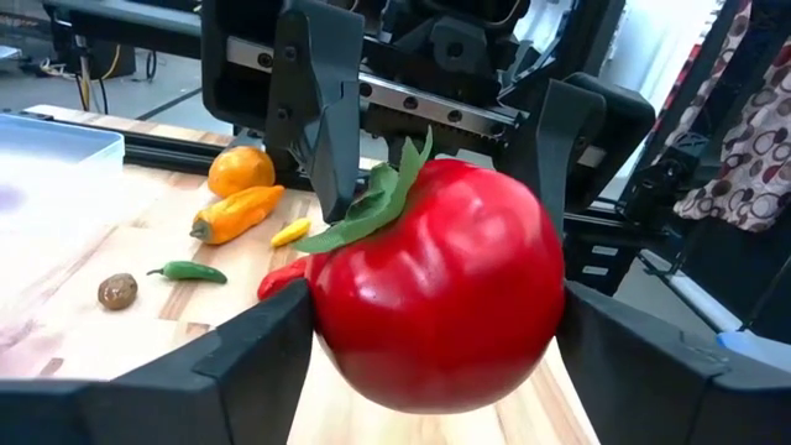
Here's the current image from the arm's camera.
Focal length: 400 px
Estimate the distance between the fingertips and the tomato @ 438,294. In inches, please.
approx 1.1 in
